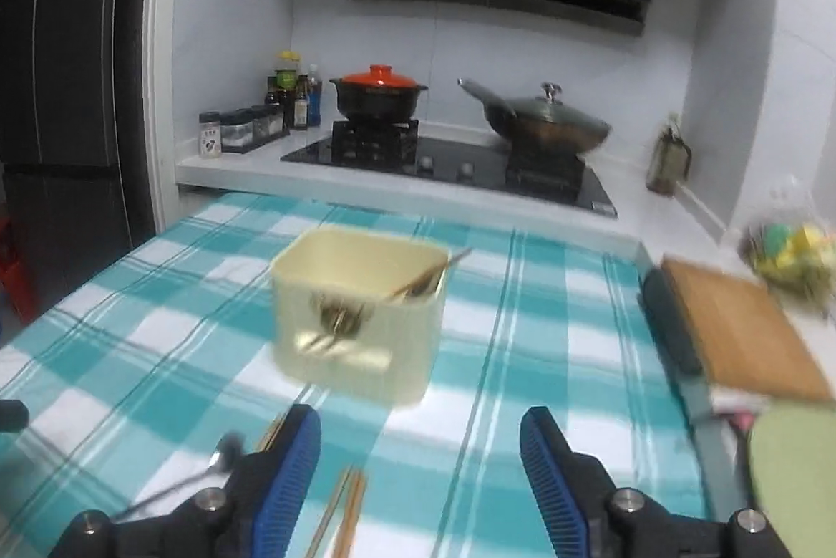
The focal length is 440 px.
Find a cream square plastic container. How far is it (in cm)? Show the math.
Position in the image: (339, 273)
Opposite edges: (339, 391), (368, 231)
Apparent size = √((368 - 339)² + (391 - 231)²) = 163 px
True size ≈ 17.7 cm
Distance = focal length × true size / apparent size = 440 × 17.7 / 163 = 47.8 cm
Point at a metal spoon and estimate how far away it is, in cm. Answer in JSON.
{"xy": [228, 448], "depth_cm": 34.1}
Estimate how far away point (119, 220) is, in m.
0.95
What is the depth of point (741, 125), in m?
0.71
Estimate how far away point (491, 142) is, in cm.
126.8
